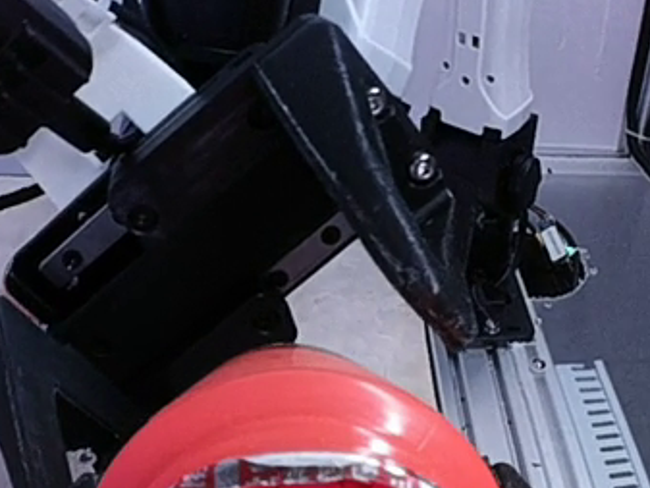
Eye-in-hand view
[request] Say the depth of the spot at pixel (622, 446). (Unit: cm) Answer in a sentence.
[reply] The spot at pixel (622, 446) appears at a camera distance of 41.4 cm.
[request] Which lies at the greater depth: the spot at pixel (608, 56) or the spot at pixel (404, 425)? Answer in a sentence.
[reply] Of the spot at pixel (608, 56) and the spot at pixel (404, 425), the one farther from the camera is the spot at pixel (608, 56).
[request] Determine whether the spot at pixel (463, 8) is positioned at a distance of less than 110 cm from the camera. Return a boolean.
[reply] true
[request] Check whether the distance from the camera to the spot at pixel (539, 207) exceeds 90 cm. Return a boolean.
[reply] false
